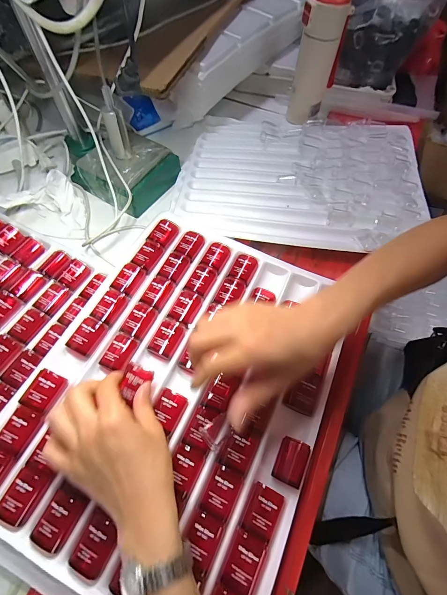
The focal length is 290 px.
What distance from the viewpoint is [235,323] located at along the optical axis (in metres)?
0.247

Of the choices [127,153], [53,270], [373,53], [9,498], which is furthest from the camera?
[373,53]

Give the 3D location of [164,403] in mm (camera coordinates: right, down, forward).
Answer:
(-61, 111, 307)

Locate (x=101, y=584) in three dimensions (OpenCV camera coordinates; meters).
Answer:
(-0.102, 0.241, 0.247)

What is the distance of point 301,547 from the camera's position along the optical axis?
291 millimetres

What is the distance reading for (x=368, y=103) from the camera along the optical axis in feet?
2.015

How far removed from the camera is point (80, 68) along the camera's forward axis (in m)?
0.454

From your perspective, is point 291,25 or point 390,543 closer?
point 390,543

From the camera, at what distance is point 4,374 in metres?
0.336

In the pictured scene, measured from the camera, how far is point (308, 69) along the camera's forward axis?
1.808 feet

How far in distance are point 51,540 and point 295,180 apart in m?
0.536

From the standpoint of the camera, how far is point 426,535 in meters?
0.251

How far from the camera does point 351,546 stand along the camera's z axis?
335 millimetres

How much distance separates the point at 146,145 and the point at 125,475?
0.480 meters

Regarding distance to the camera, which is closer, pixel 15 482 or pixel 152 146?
pixel 15 482

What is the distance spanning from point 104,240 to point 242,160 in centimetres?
27.4

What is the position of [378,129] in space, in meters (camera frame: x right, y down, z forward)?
(0.292, -0.316, 0.554)

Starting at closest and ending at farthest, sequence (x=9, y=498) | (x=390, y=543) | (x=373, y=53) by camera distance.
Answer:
(x=9, y=498), (x=390, y=543), (x=373, y=53)

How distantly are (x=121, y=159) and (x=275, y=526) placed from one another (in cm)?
52.4

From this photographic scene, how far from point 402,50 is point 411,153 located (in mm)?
274

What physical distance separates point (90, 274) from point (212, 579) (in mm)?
367

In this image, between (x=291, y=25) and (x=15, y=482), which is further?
(x=291, y=25)

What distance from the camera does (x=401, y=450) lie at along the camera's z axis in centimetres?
30.5
